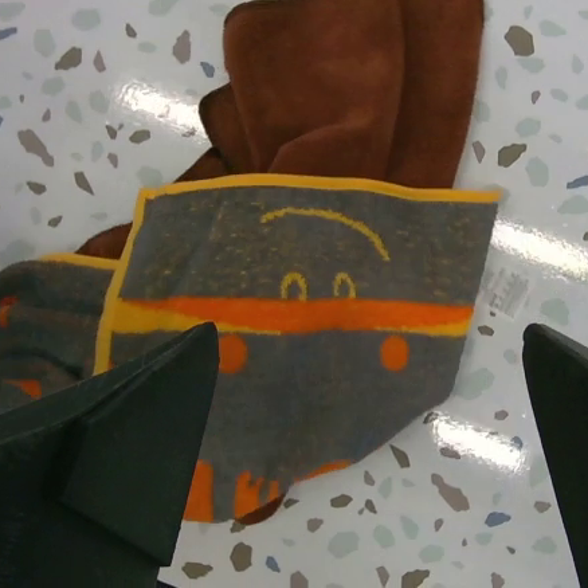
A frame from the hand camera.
### is it lined up with the towel at pixel x=353, y=74 within 2.9 centimeters or not
No.

### How far does the camera sit from the towel at pixel x=353, y=74?
Maybe 31.8 centimeters.

